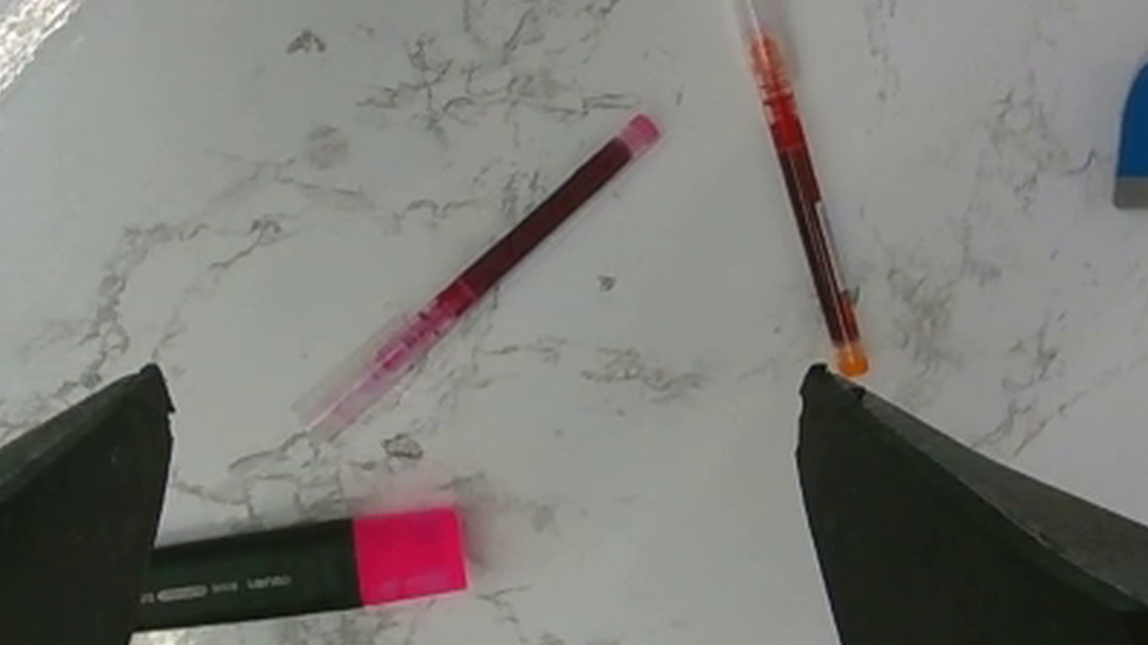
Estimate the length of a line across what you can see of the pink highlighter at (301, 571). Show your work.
True size ~ 2.6 cm
Edges: (295, 527), (307, 614)
Size in the image = sqrt((307 - 295)**2 + (614 - 527)**2) = 88 px
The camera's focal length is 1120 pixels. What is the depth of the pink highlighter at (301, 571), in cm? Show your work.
Depth = focal length * true size / size in the image = 1120 * 2.6 / 88 = 33.1 cm
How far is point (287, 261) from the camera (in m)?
0.341
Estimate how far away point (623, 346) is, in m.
0.355
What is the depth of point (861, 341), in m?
0.365
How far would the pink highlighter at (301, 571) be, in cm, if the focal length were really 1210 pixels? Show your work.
Depth = focal length * true size / size in the image = 1210 * 2.6 / 88 = 35.8 cm
